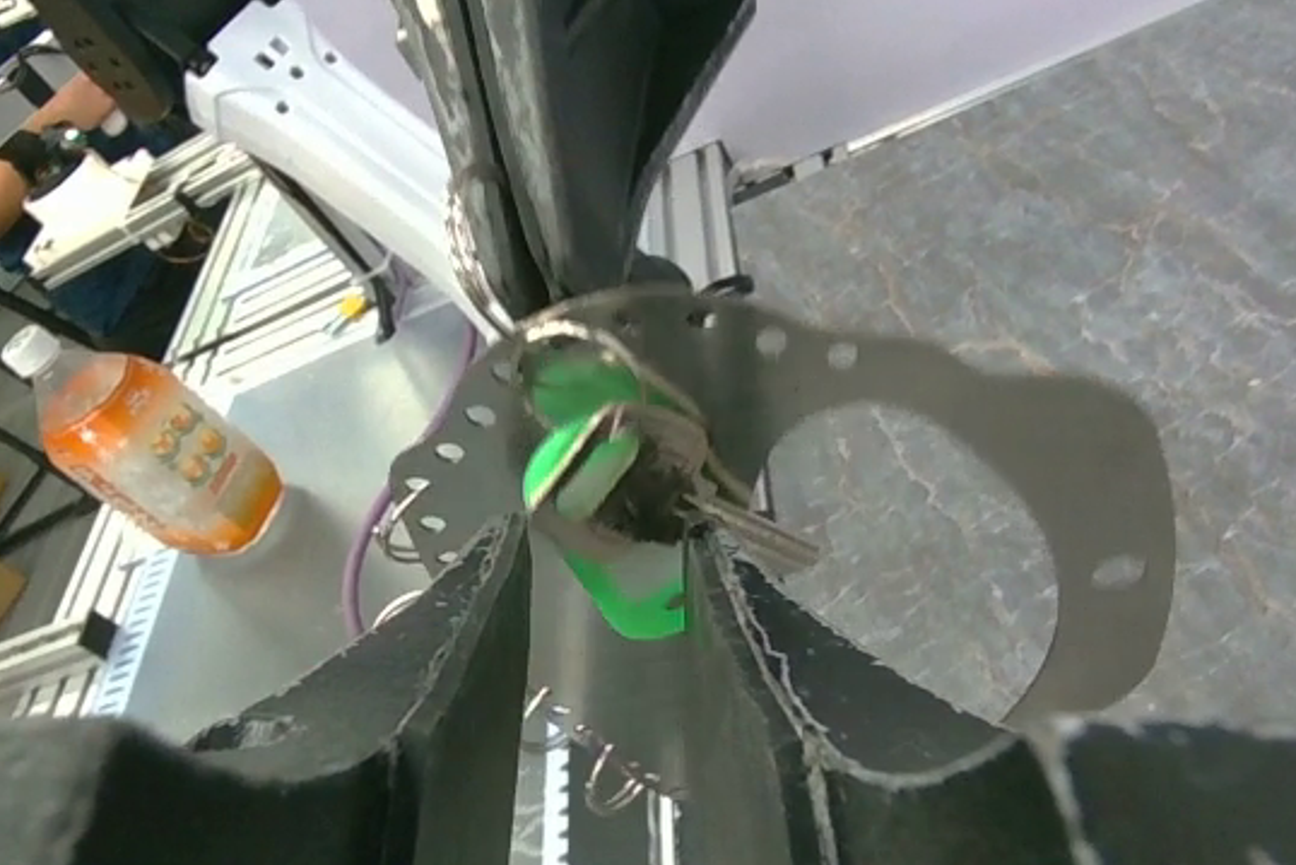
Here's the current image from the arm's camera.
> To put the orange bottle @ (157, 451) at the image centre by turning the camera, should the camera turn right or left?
left
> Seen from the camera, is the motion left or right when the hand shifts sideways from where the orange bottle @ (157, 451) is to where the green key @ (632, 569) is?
right
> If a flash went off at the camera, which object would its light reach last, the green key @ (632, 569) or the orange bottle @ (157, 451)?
the orange bottle
